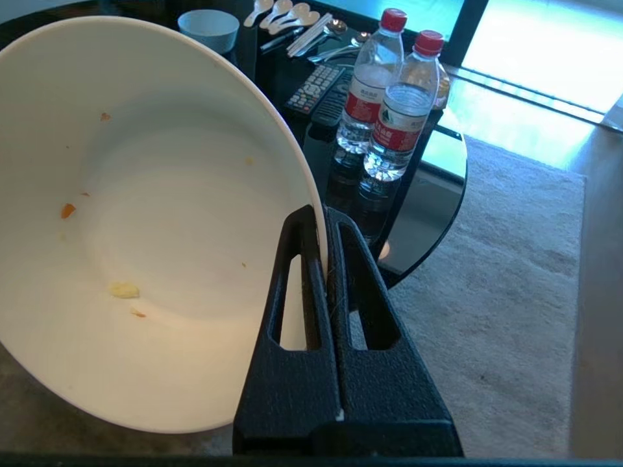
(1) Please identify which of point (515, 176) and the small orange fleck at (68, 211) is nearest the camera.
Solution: Checking point (515, 176) against the small orange fleck at (68, 211), the one with less depth is the small orange fleck at (68, 211).
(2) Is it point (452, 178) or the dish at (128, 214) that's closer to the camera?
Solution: Between point (452, 178) and the dish at (128, 214), the one closer to the camera is the dish at (128, 214).
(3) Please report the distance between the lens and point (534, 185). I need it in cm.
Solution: The estimated depth of point (534, 185) from the camera is 140 cm.
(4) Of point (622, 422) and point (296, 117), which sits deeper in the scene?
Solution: Looking at point (622, 422) and point (296, 117), the one further back is point (622, 422).
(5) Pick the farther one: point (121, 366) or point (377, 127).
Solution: For point (121, 366) versus point (377, 127), the deeper object is point (377, 127).
